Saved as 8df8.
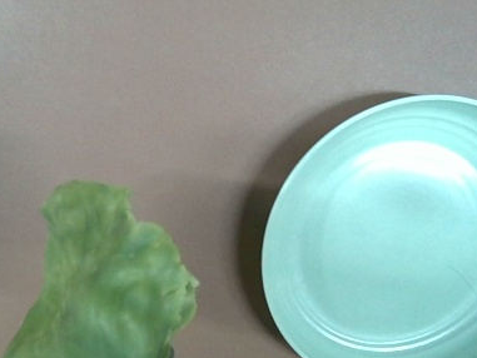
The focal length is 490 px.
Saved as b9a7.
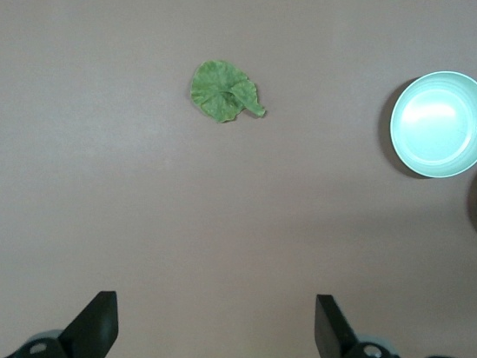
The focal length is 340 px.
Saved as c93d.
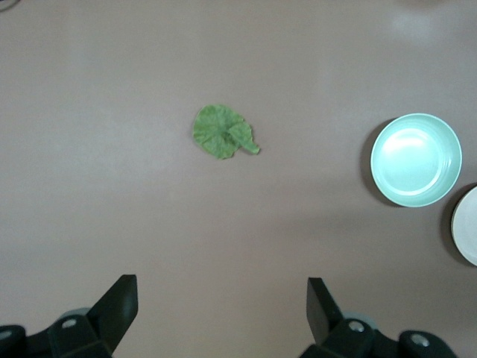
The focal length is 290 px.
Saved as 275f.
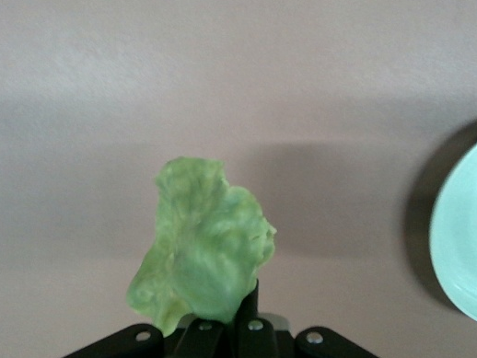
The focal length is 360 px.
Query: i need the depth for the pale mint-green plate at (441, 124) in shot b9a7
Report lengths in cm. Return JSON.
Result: {"result_cm": 65.0}
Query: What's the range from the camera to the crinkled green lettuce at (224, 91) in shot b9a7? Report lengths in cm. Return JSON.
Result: {"result_cm": 63.7}
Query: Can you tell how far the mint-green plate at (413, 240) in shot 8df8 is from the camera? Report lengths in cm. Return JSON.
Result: {"result_cm": 34.1}
